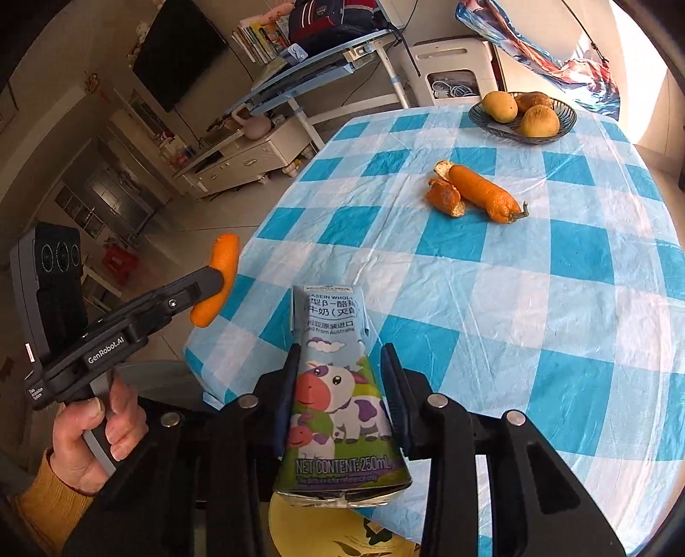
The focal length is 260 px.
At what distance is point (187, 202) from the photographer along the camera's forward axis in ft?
9.00

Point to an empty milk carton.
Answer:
(338,399)

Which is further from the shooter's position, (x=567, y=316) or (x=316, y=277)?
(x=316, y=277)

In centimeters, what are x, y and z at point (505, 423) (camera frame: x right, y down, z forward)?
(5.0, 4.2, 6.1)

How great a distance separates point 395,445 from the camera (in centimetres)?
7.5

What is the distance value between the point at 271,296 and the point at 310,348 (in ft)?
0.52

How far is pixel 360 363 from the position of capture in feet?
0.36

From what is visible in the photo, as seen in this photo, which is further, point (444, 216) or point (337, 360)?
point (444, 216)

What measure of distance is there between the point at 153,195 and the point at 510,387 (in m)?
5.09

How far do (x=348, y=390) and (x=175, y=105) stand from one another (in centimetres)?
283.7

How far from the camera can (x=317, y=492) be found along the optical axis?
0.06 metres

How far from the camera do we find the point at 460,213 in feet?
0.66

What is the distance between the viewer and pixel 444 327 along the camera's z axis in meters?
0.16

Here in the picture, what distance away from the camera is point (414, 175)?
0.27 metres

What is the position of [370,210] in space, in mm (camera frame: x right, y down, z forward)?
(29, -79, 265)

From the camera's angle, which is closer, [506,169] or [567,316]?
[567,316]

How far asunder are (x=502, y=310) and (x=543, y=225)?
0.285 feet

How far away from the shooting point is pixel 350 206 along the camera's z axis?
0.28 m
